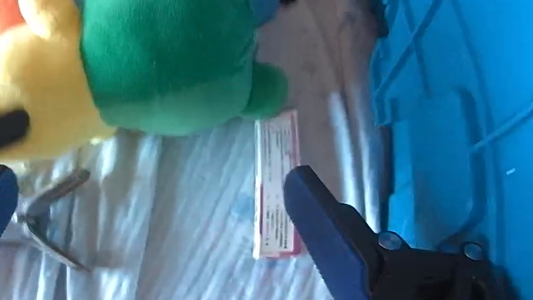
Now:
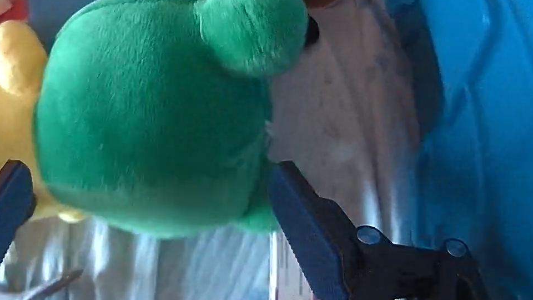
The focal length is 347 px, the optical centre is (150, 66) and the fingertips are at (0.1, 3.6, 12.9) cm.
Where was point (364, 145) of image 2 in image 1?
[334, 80]
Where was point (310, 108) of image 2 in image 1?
[289, 50]
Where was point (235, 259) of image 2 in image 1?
[225, 166]
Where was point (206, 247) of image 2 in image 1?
[200, 154]
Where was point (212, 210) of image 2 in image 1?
[223, 105]
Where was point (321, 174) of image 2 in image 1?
[299, 101]
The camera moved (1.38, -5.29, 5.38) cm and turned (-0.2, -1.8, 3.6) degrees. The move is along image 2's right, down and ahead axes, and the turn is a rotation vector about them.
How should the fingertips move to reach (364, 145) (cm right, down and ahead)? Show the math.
Match in image 1: (334, 80)
Lens distortion: too large to triangulate
Depth ≈ 19.5 cm
Right of the camera ≈ 14.3 cm
Down from the camera ≈ 5.3 cm
From the fingertips = (right, down, depth) − fingertips = (14.3, 5.3, 19.5) − (0.1, 3.6, 12.9) = (14.2, 1.7, 6.6) cm
If I closed now, would that point be between the fingertips? no
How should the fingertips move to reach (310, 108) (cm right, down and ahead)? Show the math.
Match in image 1: (289, 50)
Lens distortion: too large to triangulate
Depth ≈ 22.8 cm
Right of the camera ≈ 11.4 cm
Down from the camera ≈ 3.0 cm
From the fingertips = (right, down, depth) − fingertips = (11.4, 3.0, 22.8) − (0.1, 3.6, 12.9) = (11.3, -0.6, 9.9) cm
If I closed now, would that point be between the fingertips? no
